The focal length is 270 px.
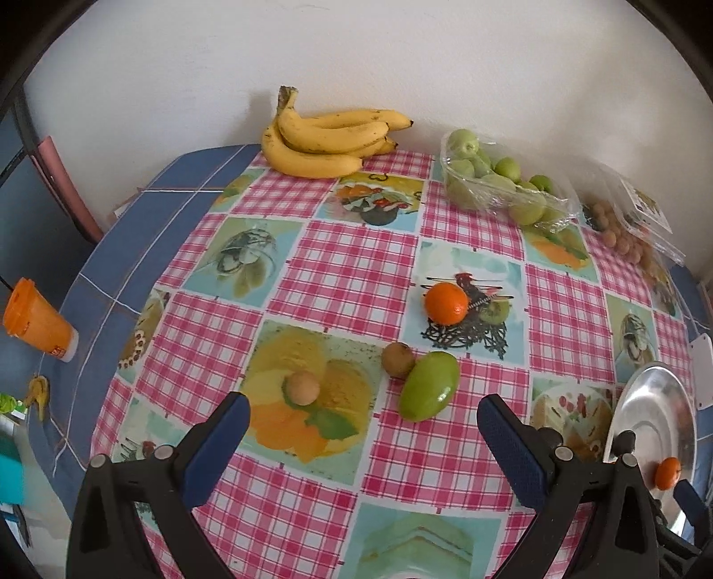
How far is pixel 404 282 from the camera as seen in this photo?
0.26m

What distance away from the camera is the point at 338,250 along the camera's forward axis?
0.907ft

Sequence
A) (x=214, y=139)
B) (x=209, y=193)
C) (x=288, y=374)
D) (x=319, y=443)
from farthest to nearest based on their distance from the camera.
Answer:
(x=214, y=139)
(x=209, y=193)
(x=288, y=374)
(x=319, y=443)

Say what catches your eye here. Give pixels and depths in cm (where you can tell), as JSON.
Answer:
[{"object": "orange cup", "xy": [38, 323]}, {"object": "plate", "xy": [660, 401]}, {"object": "tangerine", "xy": [446, 303], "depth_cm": 21.1}, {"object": "brown fruit", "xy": [399, 360], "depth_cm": 19.7}, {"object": "small tan fruit", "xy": [303, 389], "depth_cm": 19.0}, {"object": "green mango", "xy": [428, 385], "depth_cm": 17.6}]

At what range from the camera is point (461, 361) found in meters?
0.21

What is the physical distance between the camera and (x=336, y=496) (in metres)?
0.17

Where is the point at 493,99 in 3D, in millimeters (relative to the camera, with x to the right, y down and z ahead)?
(190, -308, 268)

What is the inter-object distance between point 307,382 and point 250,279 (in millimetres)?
135

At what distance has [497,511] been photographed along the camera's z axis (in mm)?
152

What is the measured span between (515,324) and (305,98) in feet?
1.45

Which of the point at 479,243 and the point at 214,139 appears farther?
the point at 214,139

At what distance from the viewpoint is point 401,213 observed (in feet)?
0.98

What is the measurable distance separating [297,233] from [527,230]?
280 millimetres

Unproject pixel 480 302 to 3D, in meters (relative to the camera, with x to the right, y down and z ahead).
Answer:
(0.112, -0.010, 0.242)

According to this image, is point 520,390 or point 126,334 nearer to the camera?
point 520,390

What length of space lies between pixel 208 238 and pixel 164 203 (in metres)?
0.19

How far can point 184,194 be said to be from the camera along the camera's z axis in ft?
1.20

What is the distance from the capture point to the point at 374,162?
36.6 cm
